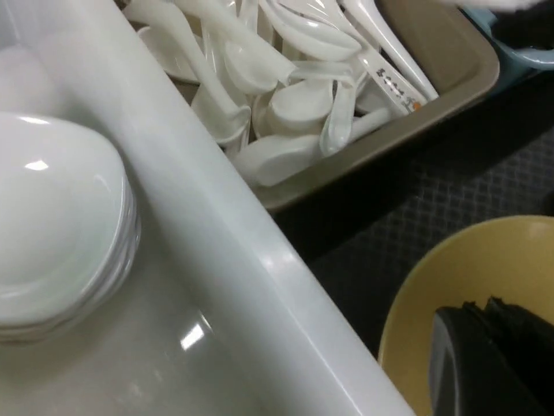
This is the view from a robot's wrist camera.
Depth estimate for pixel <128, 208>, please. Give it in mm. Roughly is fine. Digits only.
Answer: 316
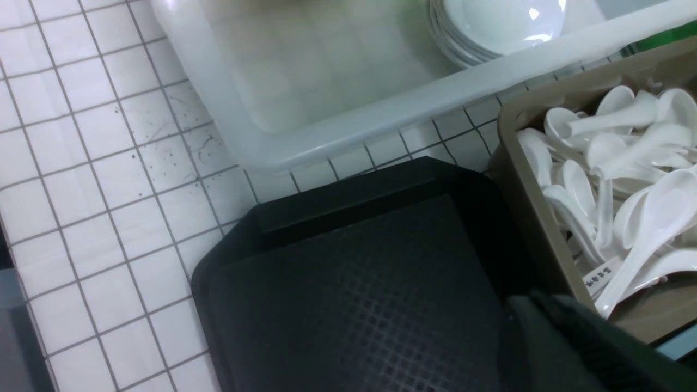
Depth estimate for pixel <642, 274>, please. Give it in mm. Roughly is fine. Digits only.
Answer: 459
